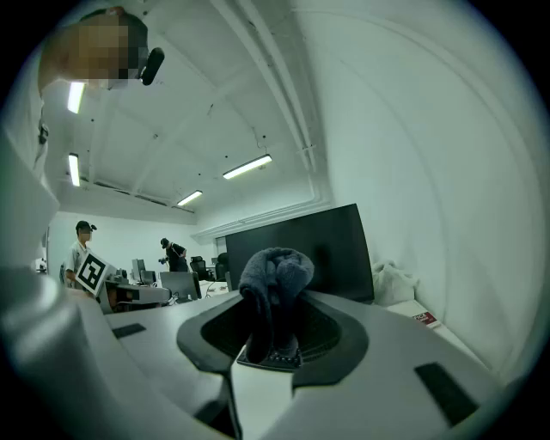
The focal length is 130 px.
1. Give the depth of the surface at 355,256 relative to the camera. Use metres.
roughly 0.414 metres
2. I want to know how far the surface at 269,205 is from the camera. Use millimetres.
roughly 3783 millimetres
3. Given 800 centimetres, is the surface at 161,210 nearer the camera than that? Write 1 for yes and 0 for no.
1
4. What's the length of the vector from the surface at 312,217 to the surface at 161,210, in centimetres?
roughly 539.7 centimetres
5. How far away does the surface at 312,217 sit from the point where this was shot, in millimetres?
roughly 492 millimetres
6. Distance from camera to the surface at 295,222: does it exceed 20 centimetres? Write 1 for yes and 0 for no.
1
